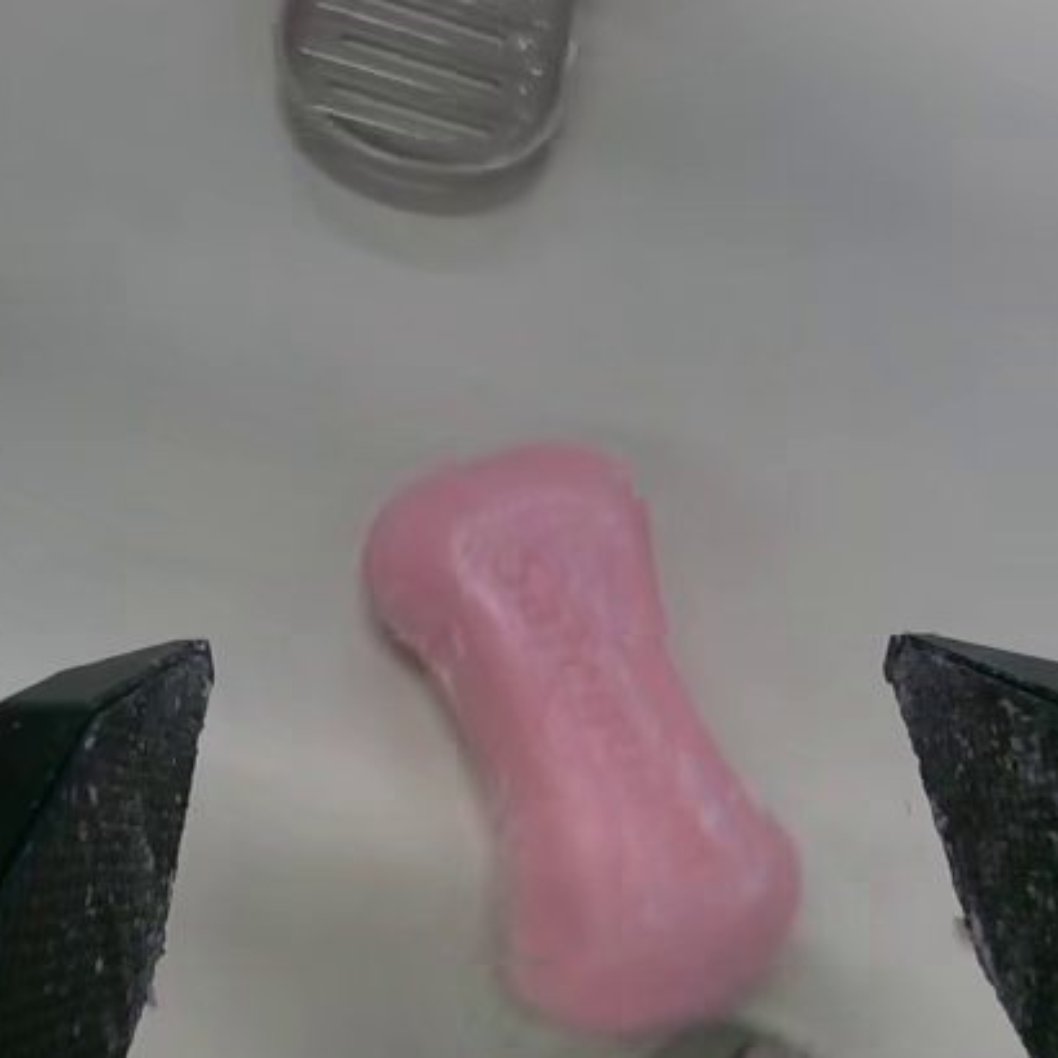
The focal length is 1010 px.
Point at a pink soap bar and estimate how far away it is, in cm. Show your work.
Pixel: (648, 883)
Opposite edges: (488, 460), (690, 1021)
Apparent size = √((690 - 488)² + (1021 - 460)²) = 596 px
Real size ≈ 8.8 cm
Depth = focal length · real size / apparent size = 1010 · 8.8 / 596 = 14.9 cm
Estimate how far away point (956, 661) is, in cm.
8.9
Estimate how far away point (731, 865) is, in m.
0.145
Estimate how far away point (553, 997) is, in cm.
13.8
